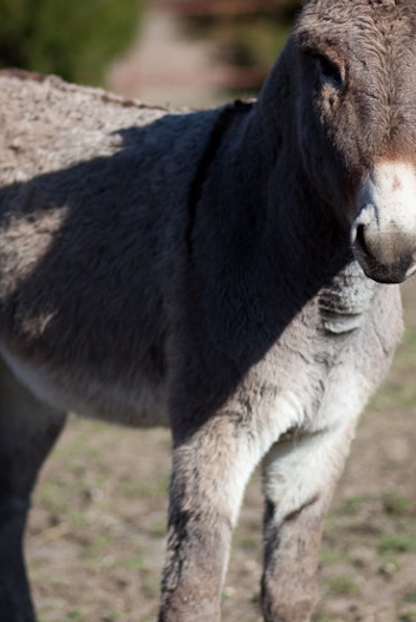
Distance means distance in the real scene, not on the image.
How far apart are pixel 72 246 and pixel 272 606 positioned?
1235 millimetres

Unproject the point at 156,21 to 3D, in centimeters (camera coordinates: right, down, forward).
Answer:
(-149, -842, 3481)

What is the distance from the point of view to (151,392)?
3485 mm

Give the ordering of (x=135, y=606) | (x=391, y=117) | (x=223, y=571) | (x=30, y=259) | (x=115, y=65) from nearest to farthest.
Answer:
1. (x=391, y=117)
2. (x=223, y=571)
3. (x=30, y=259)
4. (x=135, y=606)
5. (x=115, y=65)

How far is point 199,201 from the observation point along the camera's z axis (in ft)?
11.3

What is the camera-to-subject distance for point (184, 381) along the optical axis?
324 cm

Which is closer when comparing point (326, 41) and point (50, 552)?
point (326, 41)

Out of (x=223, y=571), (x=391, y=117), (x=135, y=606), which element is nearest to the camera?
(x=391, y=117)

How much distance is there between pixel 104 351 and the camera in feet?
11.8

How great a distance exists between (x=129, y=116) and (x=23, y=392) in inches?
40.6

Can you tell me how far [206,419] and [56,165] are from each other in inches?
45.2

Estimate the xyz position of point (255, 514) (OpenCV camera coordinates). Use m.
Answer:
(0.22, 0.92, 5.46)

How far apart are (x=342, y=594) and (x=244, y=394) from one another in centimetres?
177

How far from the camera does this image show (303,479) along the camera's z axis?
3.46 m

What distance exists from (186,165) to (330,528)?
220 centimetres

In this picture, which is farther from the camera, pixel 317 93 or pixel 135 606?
pixel 135 606

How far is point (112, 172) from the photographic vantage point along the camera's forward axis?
3.75 metres

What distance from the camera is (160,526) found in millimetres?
5362

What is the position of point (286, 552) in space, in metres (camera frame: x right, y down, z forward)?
(0.23, 0.70, 3.50)

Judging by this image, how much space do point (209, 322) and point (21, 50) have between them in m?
19.7

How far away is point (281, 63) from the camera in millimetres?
3220

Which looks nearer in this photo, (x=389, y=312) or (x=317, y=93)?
(x=317, y=93)

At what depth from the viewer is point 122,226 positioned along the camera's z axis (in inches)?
142
